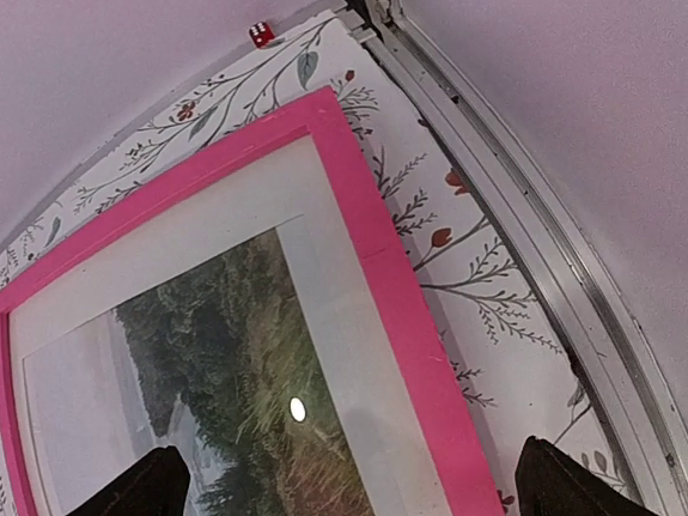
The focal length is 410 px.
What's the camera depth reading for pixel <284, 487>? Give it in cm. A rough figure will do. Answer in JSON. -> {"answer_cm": 17}
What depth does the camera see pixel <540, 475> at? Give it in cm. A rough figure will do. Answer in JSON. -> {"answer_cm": 8}
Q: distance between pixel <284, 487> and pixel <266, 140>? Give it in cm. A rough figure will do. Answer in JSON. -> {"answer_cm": 18}
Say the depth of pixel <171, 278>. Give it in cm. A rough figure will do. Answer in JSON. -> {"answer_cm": 22}
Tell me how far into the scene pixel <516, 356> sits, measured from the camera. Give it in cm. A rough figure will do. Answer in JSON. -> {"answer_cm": 17}
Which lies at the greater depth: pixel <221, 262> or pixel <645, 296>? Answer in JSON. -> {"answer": "pixel <221, 262>"}
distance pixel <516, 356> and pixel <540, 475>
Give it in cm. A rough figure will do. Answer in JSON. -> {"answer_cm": 10}
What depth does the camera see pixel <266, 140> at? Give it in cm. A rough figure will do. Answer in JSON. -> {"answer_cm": 22}
